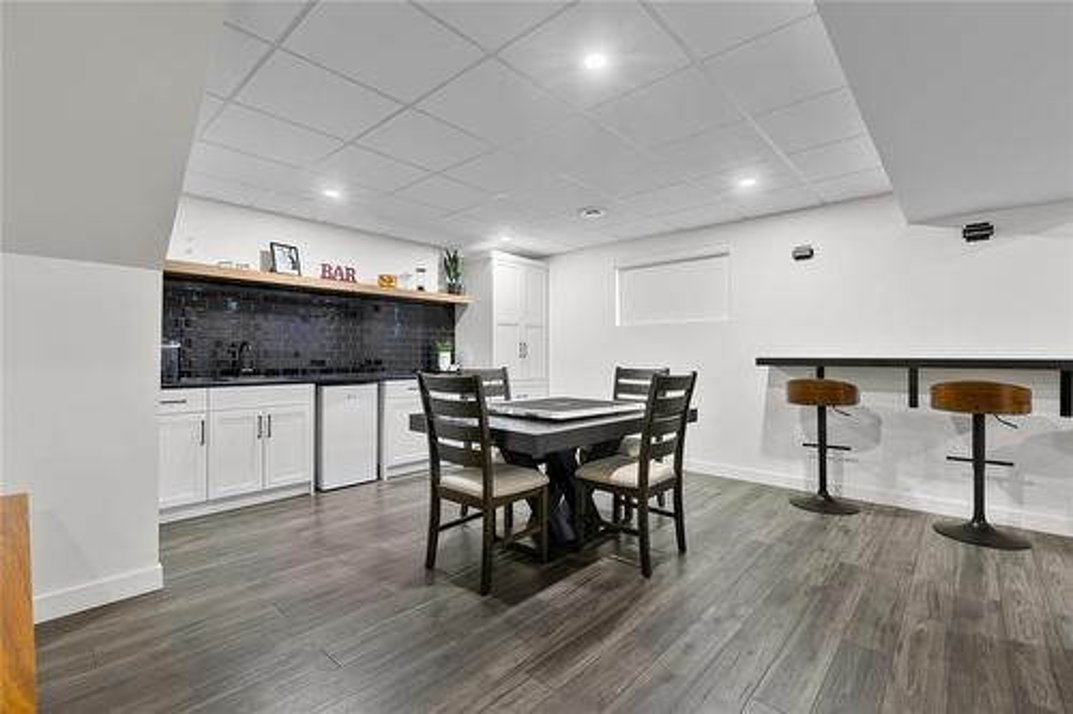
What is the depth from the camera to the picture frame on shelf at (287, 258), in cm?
423.4
